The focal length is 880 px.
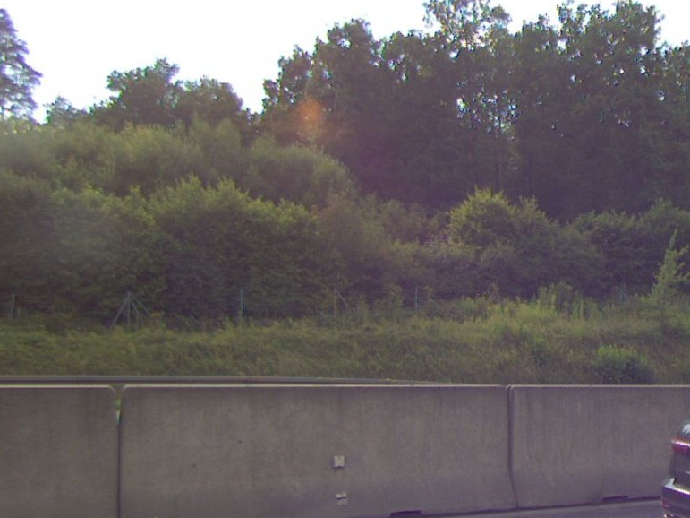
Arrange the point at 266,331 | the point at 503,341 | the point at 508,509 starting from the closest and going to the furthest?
the point at 508,509 → the point at 266,331 → the point at 503,341

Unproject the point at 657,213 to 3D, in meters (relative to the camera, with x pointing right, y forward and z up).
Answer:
(17.51, 48.18, 2.70)

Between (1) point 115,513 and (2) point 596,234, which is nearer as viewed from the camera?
(1) point 115,513

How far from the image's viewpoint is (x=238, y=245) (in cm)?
3923

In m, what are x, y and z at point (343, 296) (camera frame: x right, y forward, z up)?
(-0.01, 40.35, -1.57)

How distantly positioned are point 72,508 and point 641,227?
44.0 meters

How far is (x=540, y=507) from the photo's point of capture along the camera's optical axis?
321 inches

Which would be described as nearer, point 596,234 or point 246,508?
point 246,508

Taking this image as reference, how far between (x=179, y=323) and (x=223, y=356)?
6284mm

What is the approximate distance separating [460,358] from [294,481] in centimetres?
2415

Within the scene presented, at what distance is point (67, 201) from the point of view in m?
35.6

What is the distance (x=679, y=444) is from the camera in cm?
565

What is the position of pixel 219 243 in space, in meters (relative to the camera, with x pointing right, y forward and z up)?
(-4.87, 38.46, 0.53)

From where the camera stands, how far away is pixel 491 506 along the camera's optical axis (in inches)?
323

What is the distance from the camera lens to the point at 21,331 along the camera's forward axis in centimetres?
2911

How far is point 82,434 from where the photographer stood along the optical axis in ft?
24.3

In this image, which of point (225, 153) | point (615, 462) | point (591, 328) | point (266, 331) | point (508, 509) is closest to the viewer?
point (508, 509)

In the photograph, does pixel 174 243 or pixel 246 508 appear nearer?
pixel 246 508

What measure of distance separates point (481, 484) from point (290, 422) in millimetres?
1898

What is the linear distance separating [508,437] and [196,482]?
293 centimetres

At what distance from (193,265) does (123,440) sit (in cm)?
3046

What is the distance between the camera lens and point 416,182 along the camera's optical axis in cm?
7303

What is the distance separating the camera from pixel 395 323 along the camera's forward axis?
3372 centimetres
